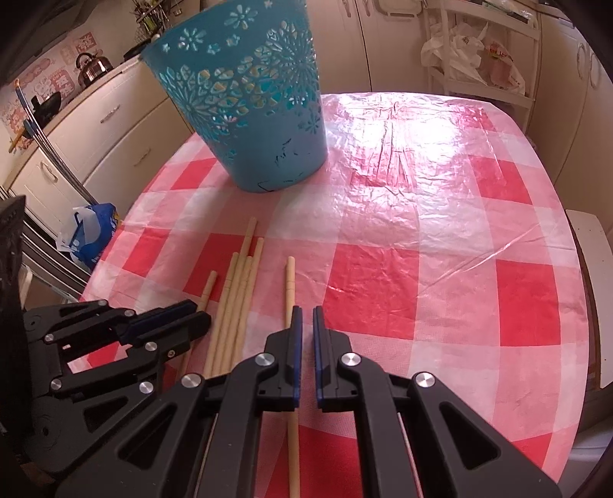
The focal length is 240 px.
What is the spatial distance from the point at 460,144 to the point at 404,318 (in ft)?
0.60

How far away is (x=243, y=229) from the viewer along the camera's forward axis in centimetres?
18.4

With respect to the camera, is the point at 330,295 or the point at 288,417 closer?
the point at 288,417

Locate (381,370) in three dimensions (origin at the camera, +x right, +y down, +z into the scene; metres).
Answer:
(0.025, 0.040, 0.073)

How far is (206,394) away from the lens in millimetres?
64

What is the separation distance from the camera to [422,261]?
0.13 metres

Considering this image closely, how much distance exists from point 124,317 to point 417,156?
257 millimetres

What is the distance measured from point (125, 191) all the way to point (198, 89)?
1.22 metres

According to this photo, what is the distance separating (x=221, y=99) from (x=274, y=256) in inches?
4.48

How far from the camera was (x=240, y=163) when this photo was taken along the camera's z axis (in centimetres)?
17.3

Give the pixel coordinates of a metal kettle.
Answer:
(89, 67)

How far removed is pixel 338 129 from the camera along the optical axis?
0.756 ft

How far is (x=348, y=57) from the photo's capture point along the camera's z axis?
687mm

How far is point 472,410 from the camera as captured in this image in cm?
4.7

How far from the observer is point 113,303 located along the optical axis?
177 mm

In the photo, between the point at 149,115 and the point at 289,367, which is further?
the point at 149,115

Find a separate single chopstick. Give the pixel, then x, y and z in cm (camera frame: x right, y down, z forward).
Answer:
(289, 284), at (-1.1, 1.7, 14.5)

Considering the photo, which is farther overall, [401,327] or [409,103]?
[409,103]

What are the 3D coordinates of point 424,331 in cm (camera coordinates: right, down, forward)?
(6.3, 4.0, 11.2)
